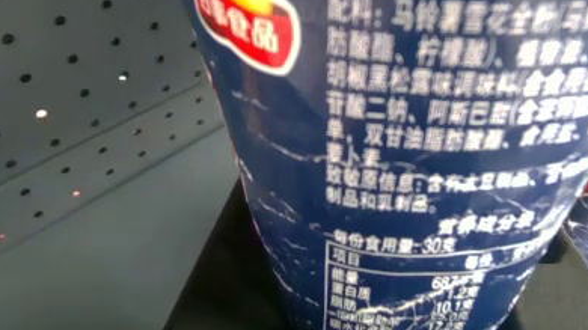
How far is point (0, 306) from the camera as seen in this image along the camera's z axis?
304 millimetres

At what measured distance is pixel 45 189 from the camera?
0.316 meters

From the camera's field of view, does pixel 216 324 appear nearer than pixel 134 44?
Yes

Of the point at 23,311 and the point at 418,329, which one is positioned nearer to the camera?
the point at 418,329

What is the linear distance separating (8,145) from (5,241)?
2.89 inches

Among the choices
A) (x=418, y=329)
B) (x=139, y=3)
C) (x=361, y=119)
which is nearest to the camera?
(x=361, y=119)

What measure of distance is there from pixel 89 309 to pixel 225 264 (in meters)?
0.259

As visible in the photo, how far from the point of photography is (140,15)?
28.1cm

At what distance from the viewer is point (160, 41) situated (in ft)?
0.992

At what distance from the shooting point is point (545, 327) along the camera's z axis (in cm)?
7.0

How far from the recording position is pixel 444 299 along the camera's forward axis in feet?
0.198

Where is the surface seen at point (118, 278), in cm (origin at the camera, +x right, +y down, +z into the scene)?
(-10.6, 6.9, 32.0)

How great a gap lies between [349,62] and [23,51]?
25.4cm

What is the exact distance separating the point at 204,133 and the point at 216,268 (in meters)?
0.315

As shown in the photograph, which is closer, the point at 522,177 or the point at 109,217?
the point at 522,177

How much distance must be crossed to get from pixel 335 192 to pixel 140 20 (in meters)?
0.263

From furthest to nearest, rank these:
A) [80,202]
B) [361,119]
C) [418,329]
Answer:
1. [80,202]
2. [418,329]
3. [361,119]

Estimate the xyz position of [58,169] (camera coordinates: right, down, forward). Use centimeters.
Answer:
(-14.0, 0.2, 31.2)

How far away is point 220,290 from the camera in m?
0.079

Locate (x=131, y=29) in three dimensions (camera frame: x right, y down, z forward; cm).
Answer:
(-8.9, -7.6, 28.3)

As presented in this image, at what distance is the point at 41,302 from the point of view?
30.8 cm

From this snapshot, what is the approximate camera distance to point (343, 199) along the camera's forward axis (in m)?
0.051

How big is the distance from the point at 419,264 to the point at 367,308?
0.012m
